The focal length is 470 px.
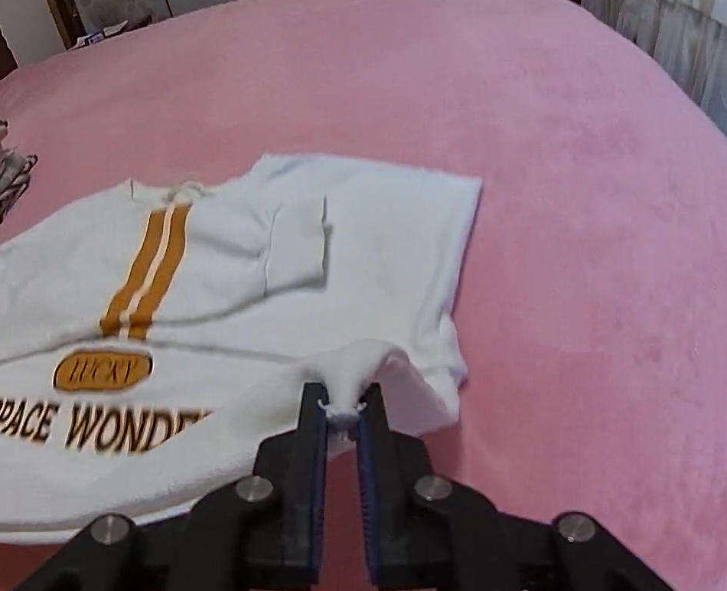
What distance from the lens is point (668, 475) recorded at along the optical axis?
0.197m

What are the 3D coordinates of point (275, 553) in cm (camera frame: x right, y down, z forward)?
(-1.4, 4.3, 6.8)

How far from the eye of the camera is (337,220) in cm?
36.9

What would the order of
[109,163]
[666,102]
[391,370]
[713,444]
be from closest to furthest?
[391,370]
[713,444]
[666,102]
[109,163]

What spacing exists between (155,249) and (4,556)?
0.289 meters

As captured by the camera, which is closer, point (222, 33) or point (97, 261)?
point (97, 261)

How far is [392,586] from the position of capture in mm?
68

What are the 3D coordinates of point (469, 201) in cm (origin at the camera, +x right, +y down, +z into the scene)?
(8.3, -7.2, 35.3)

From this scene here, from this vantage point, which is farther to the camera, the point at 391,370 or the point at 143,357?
the point at 143,357

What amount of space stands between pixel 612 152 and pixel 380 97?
10.90 inches

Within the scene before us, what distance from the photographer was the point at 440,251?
1.062 ft

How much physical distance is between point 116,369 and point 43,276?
0.184m

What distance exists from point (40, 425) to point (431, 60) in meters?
0.619

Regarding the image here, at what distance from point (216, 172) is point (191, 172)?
3.8cm

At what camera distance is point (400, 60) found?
0.604m

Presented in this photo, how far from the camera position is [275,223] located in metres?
0.374

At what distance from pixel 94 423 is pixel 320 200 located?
0.816 feet

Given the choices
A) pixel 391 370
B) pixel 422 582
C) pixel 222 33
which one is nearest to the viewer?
pixel 422 582

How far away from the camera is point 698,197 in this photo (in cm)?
32.5

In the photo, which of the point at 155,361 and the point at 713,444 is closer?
the point at 713,444

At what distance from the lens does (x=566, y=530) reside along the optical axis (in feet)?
0.221

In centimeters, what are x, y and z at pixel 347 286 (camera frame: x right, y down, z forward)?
(-1.1, -0.6, 32.1)

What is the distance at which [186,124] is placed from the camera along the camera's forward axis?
59.4 centimetres
